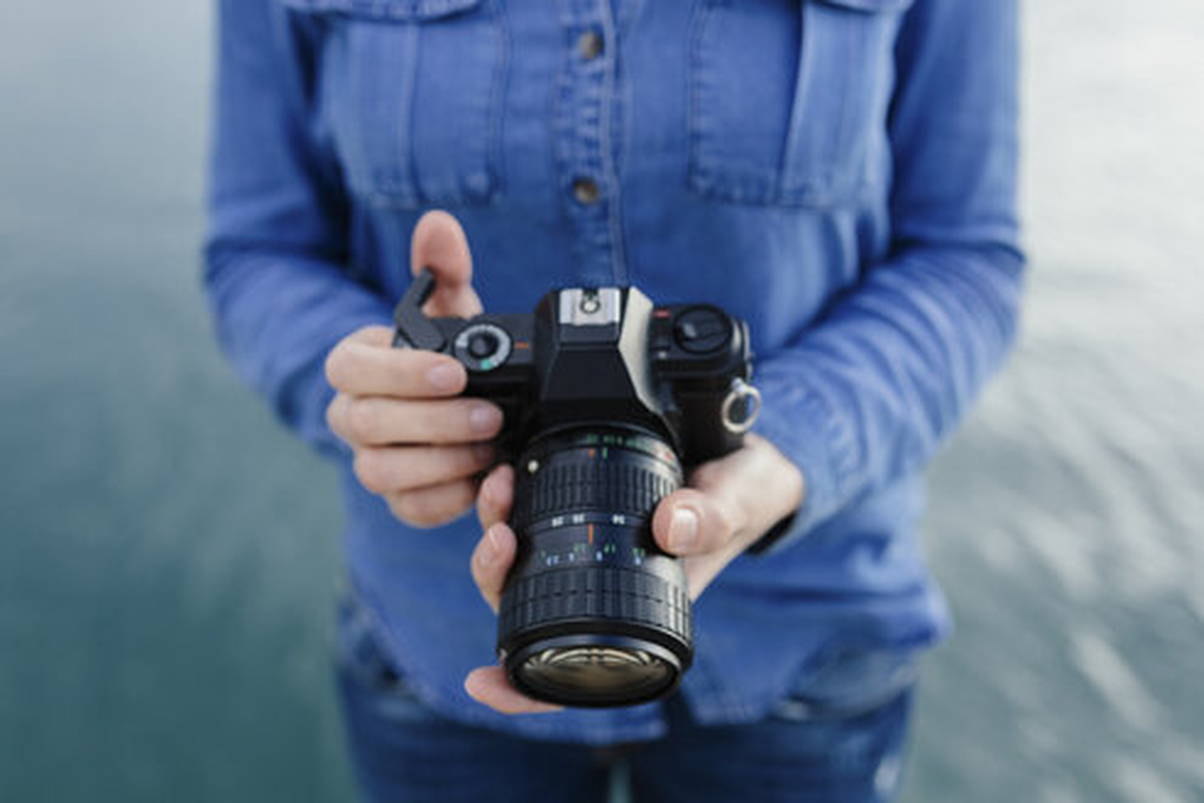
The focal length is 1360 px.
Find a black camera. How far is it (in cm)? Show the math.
Location: (595, 473)
Opposite edges: (590, 292), (600, 703)
Apparent span = √((600 - 590)² + (703 - 292)²) = 411 px
Actual span ≈ 15.4 cm
Distance from the camera = focal length · actual span / apparent span = 1360 · 15.4 / 411 = 51.0 cm
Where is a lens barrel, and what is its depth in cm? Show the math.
Location: (593, 571)
Opposite edges: (593, 427), (595, 706)
Apparent span = √((595 - 593)² + (706 - 427)²) = 279 px
Actual span ≈ 9.8 cm
Distance from the camera = focal length · actual span / apparent span = 1360 · 9.8 / 279 = 47.8 cm
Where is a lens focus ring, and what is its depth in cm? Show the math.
Location: (595, 598)
Opposite edges: (505, 598), (688, 601)
Apparent span = √((688 - 505)² + (601 - 598)²) = 183 px
Actual span ≈ 6.3 cm
Distance from the camera = focal length · actual span / apparent span = 1360 · 6.3 / 183 = 46.8 cm
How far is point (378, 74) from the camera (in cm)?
59.6
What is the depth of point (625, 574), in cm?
46.6
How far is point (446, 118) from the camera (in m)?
0.594
